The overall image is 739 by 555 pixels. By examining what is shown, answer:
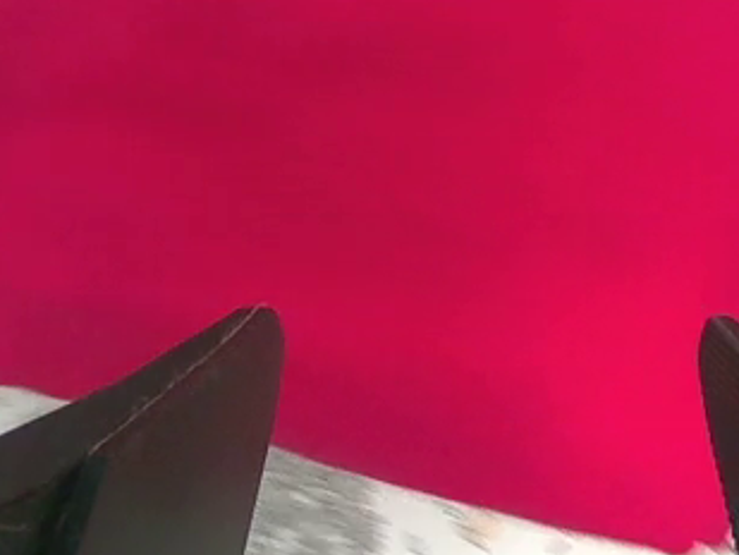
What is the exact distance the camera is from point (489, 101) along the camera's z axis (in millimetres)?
245

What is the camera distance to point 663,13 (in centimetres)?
23.8

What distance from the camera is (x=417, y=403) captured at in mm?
261

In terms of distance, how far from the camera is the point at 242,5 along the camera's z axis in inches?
9.62

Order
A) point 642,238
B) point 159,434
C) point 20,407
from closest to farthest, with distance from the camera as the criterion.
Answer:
1. point 159,434
2. point 642,238
3. point 20,407

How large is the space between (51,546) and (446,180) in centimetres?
18.2

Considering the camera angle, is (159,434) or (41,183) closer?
(159,434)

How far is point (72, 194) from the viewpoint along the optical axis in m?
0.256

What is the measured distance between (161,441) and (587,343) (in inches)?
6.75

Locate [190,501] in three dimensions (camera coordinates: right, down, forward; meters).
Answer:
(-0.020, 0.026, 0.114)

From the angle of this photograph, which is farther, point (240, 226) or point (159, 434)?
point (240, 226)

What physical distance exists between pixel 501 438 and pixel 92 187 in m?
0.129

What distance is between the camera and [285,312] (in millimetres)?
258

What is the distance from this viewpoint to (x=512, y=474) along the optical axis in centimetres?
26.4

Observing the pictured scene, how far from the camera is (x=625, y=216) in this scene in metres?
0.249

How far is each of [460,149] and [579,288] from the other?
0.164ft

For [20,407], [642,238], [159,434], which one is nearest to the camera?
[159,434]

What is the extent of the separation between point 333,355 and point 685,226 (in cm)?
10.2

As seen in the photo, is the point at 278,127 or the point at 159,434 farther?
the point at 278,127

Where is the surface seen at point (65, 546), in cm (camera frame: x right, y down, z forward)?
(-2.5, 2.2, 8.3)

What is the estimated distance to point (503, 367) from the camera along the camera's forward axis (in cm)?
25.7

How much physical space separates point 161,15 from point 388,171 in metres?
0.071

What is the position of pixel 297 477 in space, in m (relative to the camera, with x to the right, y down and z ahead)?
(-0.019, 0.055, 0.270)
